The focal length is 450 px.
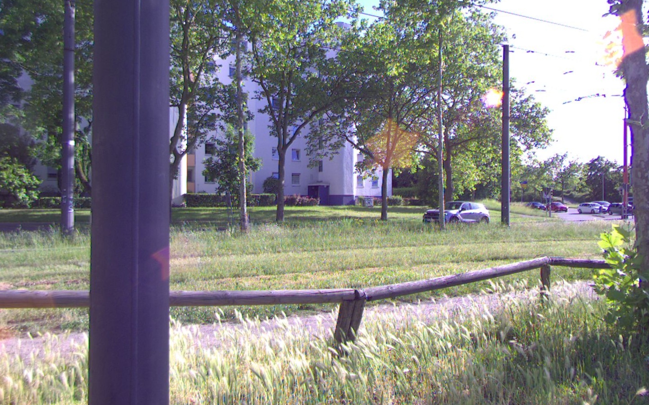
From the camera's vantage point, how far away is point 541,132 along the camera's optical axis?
32752 mm

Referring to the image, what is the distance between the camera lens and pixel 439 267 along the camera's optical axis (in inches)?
336

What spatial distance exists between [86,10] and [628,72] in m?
4.71

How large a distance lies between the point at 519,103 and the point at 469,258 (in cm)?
2492

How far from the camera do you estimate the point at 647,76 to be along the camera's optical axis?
443cm

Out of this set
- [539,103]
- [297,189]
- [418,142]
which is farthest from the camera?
[297,189]

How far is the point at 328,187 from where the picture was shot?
52571 mm

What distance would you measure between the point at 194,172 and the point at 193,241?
1393 inches

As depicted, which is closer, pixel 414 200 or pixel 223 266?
pixel 223 266

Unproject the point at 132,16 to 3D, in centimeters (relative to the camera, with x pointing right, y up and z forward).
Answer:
(-79, 73, 181)

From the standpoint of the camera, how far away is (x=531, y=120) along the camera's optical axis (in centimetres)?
3493

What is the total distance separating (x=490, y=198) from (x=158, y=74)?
6635cm

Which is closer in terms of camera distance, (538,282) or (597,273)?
(597,273)

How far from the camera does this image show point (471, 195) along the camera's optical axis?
2650 inches

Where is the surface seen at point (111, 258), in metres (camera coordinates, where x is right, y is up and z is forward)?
(-4.40, -1.13, 9.19)

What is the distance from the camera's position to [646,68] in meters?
4.48

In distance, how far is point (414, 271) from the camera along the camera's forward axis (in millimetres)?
7918

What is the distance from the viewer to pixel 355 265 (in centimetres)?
875

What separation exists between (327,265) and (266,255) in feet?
4.54

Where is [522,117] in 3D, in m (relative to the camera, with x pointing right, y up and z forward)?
(13.38, 5.55, 30.88)

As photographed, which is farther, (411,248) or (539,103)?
(539,103)

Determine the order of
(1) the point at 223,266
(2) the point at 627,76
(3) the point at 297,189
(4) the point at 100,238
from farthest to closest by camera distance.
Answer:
(3) the point at 297,189 > (4) the point at 100,238 > (1) the point at 223,266 > (2) the point at 627,76

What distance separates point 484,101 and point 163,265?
26.5m
